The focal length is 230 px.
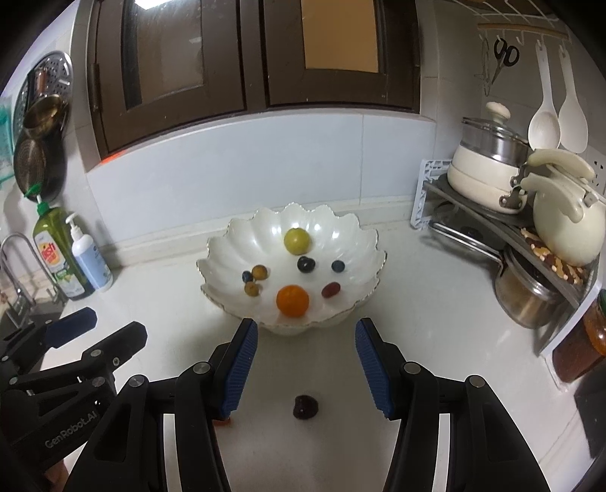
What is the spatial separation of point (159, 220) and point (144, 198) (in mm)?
59

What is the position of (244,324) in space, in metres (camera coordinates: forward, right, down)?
(0.112, -0.031, 0.032)

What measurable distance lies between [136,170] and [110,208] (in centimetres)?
11.9

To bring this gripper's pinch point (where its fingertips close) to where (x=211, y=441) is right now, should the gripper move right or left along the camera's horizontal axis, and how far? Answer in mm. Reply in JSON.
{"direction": "left", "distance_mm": 26}

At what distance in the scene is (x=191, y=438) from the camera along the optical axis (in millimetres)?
43

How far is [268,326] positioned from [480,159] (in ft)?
1.34

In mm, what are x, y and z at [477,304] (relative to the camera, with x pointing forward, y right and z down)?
(318, 294, 77)

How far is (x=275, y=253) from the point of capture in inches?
17.18

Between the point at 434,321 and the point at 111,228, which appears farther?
the point at 111,228

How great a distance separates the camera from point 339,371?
26.3 centimetres

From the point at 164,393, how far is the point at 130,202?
1.572ft

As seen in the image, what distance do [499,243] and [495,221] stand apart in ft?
0.48

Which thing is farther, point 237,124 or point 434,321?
point 237,124

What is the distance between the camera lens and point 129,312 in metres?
0.34

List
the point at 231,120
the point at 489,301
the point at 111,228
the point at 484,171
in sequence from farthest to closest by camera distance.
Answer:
the point at 111,228
the point at 231,120
the point at 489,301
the point at 484,171

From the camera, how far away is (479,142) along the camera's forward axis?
274 mm

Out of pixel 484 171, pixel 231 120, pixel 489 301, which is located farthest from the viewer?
pixel 231 120

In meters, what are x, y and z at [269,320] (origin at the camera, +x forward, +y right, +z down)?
(0.312, -0.050, 0.083)

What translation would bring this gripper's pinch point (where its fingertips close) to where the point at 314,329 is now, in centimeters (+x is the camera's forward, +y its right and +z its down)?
(18.6, 1.0, 6.0)

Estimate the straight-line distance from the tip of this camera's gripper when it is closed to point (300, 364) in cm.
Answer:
17.3

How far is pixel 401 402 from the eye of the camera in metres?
0.06

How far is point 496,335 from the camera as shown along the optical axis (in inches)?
10.44

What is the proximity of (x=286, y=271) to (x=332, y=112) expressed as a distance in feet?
1.03

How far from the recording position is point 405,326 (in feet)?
1.00

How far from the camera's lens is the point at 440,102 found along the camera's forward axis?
36.6 cm

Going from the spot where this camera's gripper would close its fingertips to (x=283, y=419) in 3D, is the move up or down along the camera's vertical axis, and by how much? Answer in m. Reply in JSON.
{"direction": "down", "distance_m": 0.142}

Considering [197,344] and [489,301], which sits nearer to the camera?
[197,344]
